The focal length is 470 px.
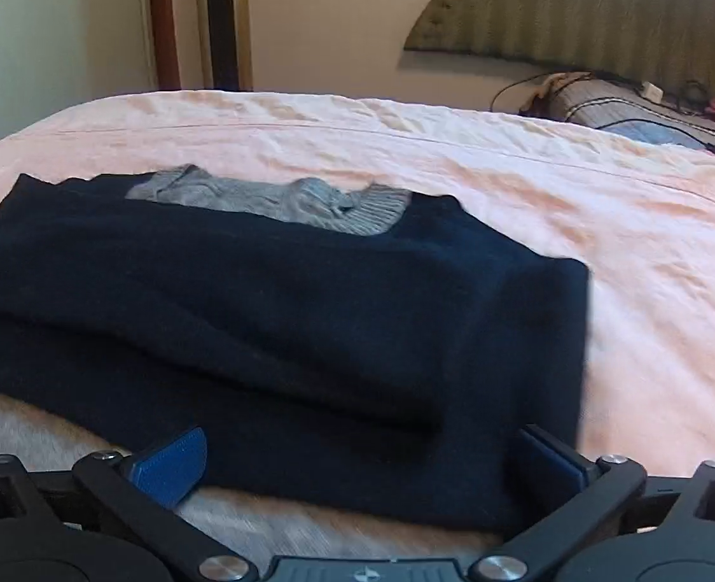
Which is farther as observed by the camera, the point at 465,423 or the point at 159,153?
the point at 159,153

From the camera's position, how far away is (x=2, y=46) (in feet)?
2.306

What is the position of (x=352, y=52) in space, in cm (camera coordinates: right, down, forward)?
(-1.7, -65.3, 118.2)

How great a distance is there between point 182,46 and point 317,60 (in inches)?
17.95

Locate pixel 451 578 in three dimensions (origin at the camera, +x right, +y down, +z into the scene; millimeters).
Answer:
(12, 38, 53)

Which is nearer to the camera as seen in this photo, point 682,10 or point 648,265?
point 648,265

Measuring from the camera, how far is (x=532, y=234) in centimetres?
26.5

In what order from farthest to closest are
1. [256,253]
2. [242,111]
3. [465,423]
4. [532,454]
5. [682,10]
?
[682,10]
[242,111]
[256,253]
[465,423]
[532,454]

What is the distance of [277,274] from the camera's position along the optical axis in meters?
0.207

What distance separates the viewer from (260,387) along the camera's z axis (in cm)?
16.1

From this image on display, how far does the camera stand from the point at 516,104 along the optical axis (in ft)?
3.705

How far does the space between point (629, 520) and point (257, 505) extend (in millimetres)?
100

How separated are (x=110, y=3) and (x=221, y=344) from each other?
53.26 inches

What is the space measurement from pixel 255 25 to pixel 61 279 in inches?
49.12

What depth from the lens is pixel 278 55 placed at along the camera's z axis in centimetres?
123.0

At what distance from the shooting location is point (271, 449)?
14.3cm

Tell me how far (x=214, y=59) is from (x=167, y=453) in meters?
1.184

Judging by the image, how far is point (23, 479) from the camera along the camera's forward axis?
0.227 ft

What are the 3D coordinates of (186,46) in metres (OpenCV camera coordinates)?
(-0.533, -0.772, 1.276)

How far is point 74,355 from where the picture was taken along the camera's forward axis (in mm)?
172

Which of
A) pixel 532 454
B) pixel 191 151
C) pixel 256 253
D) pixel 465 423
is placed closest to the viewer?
pixel 532 454

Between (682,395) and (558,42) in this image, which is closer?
(682,395)

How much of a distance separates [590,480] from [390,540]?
5.9 cm
